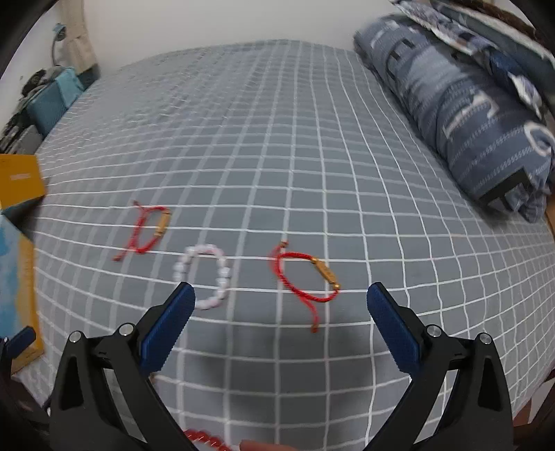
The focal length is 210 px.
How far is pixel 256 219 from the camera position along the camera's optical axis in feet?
0.87

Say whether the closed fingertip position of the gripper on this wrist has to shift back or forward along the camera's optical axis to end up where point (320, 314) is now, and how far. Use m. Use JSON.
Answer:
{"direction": "forward", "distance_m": 0.074}

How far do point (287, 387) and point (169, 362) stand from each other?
12.2 centimetres

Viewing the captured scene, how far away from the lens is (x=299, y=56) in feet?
2.02

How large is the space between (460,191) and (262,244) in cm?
41.2

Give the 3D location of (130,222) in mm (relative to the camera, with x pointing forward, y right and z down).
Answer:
(252, -220, -5)

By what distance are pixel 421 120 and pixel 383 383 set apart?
537 millimetres

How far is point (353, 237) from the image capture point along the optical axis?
0.837 ft

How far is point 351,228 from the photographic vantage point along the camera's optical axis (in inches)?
10.34

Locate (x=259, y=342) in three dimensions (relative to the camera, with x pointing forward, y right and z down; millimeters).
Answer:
(186, -23, 114)

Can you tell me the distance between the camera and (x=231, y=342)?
18.4 centimetres

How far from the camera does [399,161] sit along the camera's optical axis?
1.175 feet

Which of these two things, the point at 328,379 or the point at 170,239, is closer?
the point at 328,379

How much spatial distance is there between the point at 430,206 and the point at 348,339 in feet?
0.82

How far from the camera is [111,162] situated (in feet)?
1.09

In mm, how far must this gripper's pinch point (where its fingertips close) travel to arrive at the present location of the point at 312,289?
99

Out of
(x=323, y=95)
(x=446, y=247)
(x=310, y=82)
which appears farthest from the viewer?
(x=310, y=82)

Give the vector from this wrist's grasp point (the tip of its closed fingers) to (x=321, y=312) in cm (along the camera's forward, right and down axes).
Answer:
(7.5, 3.8, 5.2)

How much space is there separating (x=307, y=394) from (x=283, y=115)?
492mm

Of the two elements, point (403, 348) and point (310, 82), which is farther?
point (310, 82)

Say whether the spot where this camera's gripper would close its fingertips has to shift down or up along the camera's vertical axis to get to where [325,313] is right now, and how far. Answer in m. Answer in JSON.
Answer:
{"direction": "down", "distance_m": 0.053}

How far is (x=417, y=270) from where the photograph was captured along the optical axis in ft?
0.74

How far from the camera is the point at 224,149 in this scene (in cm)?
35.1

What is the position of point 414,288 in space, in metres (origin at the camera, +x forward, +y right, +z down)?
(0.214, 0.157, 0.075)

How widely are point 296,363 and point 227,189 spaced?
9.36 inches

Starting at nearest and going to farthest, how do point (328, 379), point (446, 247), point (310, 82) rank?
point (328, 379) < point (446, 247) < point (310, 82)

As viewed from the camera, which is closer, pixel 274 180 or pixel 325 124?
pixel 274 180
